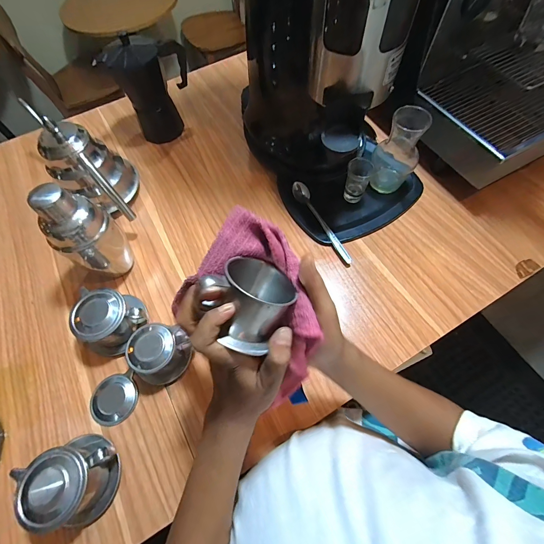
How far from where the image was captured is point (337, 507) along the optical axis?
0.226 meters

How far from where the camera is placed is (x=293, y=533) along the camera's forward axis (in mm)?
218

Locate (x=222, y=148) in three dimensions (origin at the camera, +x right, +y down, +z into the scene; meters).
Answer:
(-0.102, -0.255, 0.599)

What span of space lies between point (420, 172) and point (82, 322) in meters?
0.609

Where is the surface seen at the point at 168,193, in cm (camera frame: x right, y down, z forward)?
(-19.8, -15.0, 55.4)

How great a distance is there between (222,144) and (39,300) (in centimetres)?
43.6

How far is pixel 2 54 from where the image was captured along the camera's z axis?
139.0cm

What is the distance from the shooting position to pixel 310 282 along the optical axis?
230mm

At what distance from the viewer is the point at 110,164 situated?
50.1 centimetres

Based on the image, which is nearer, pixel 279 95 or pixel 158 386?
pixel 158 386

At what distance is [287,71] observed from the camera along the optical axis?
0.463 metres

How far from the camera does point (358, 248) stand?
1.601 feet

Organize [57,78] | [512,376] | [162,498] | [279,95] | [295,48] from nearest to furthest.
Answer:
[162,498]
[295,48]
[279,95]
[512,376]
[57,78]

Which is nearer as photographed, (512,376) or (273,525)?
(273,525)

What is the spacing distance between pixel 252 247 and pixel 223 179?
35.8 cm

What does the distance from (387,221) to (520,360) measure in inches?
50.01

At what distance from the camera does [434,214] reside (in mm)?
509

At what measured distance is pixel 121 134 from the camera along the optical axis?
0.628 meters

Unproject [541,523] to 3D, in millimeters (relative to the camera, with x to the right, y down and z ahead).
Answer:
(174, 162, 186)

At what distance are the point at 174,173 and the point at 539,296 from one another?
161.4cm

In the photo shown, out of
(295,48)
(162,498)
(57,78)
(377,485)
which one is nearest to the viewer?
(377,485)

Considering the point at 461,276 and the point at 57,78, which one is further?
the point at 57,78

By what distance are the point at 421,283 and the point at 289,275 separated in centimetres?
30.2
